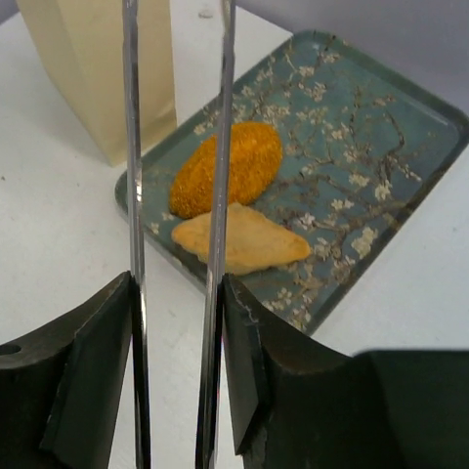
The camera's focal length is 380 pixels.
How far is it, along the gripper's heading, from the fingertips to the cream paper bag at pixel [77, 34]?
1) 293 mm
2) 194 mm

1

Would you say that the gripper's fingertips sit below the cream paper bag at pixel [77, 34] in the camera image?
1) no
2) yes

2

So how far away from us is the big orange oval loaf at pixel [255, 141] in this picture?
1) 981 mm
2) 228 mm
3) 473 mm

3

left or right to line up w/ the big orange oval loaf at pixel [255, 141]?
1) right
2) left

1

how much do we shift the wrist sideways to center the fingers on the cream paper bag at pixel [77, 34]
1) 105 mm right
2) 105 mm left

2

